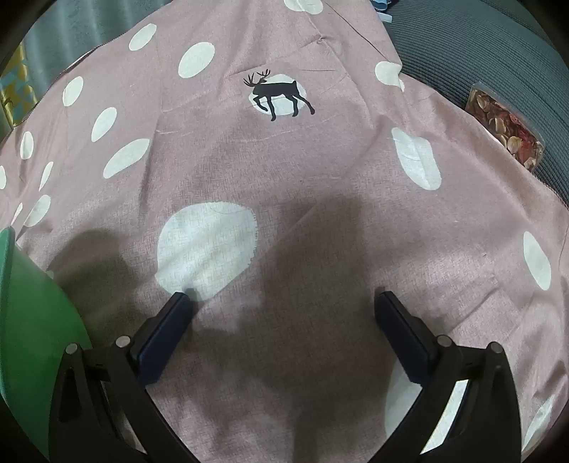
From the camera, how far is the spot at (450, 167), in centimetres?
17.4 centimetres

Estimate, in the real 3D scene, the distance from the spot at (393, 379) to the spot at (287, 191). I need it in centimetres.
13.2 centimetres

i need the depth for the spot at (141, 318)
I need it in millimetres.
103 millimetres

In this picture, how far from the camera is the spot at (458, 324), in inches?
3.5 inches

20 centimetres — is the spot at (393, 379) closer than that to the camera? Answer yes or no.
yes

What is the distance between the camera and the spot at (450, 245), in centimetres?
12.0 centimetres

